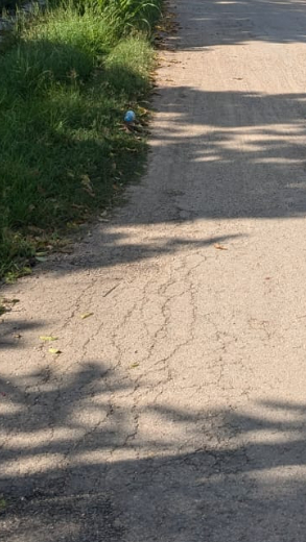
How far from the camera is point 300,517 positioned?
3.31 meters

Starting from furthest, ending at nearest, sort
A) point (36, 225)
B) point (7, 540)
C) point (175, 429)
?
point (36, 225) → point (175, 429) → point (7, 540)

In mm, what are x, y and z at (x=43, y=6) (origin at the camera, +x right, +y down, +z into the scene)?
(-1559, -3734, 13842)

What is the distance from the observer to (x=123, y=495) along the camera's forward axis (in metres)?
3.39

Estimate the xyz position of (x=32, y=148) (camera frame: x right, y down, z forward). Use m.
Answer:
(-0.81, -0.83, 6.73)

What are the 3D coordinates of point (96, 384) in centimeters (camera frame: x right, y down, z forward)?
(-23, 45, 413)

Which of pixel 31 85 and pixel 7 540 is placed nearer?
pixel 7 540

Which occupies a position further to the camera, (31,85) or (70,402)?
(31,85)

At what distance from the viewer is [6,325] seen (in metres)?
4.69

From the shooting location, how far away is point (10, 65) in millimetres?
8725

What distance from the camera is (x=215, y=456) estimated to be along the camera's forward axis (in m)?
3.64

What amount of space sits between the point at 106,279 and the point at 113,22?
25.5 ft

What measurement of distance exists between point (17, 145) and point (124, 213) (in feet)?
2.93

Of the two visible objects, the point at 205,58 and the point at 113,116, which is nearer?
the point at 113,116

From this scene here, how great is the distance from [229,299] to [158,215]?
148 centimetres

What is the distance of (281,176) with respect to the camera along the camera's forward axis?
7368 mm

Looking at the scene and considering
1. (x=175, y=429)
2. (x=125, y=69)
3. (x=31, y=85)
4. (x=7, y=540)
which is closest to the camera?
(x=7, y=540)

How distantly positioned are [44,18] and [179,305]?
7.86m

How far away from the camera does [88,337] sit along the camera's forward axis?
4.60 metres

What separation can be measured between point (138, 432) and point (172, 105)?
21.6 ft

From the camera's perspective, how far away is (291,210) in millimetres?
6552

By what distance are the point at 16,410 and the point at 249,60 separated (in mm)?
9942

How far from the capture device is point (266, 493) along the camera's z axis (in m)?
3.43
